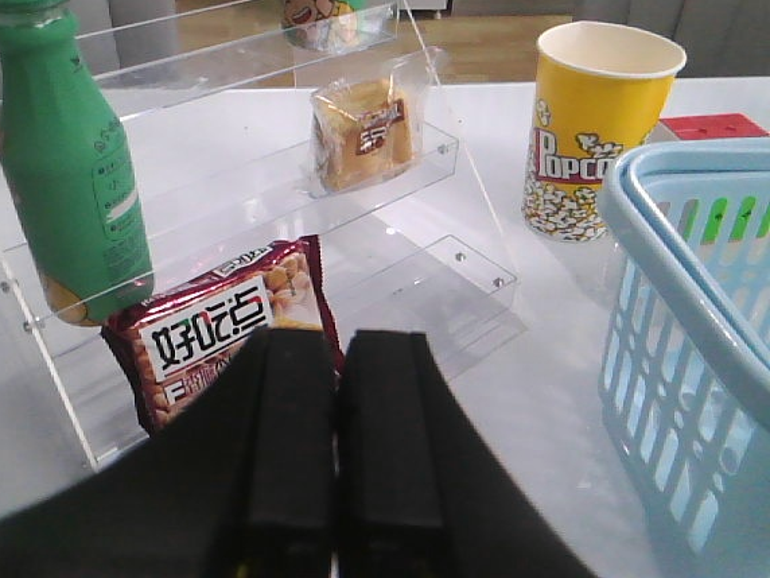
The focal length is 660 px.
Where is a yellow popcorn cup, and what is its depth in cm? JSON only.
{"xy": [603, 73], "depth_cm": 52.0}
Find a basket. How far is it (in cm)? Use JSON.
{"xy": [684, 205], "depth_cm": 42.4}
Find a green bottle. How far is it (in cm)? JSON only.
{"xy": [62, 140], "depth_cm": 33.7}
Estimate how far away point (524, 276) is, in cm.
59.9
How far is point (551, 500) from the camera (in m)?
0.422
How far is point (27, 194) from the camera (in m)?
0.350
